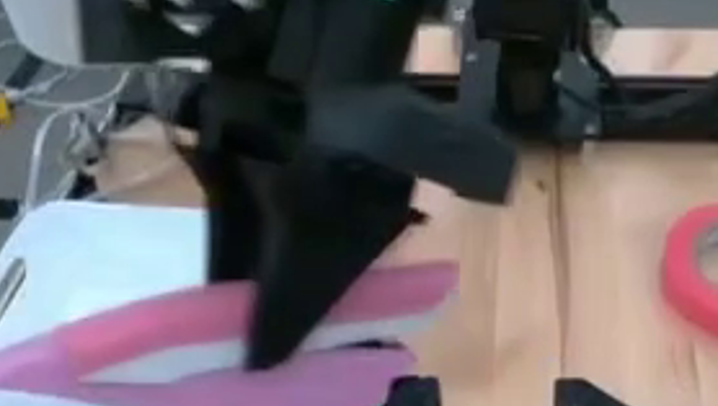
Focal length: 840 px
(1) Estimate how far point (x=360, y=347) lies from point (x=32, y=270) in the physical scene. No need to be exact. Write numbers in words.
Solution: thirty-seven centimetres
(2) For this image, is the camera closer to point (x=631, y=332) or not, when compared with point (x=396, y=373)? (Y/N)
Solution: N
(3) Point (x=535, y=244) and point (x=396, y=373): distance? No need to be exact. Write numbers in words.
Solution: thirty-six centimetres
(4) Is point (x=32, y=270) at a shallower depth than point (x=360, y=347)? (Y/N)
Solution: N
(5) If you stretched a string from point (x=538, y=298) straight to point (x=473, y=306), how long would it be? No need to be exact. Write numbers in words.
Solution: five centimetres
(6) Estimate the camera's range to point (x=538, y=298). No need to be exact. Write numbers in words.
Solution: sixty-one centimetres
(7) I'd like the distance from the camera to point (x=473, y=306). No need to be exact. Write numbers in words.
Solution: sixty-one centimetres
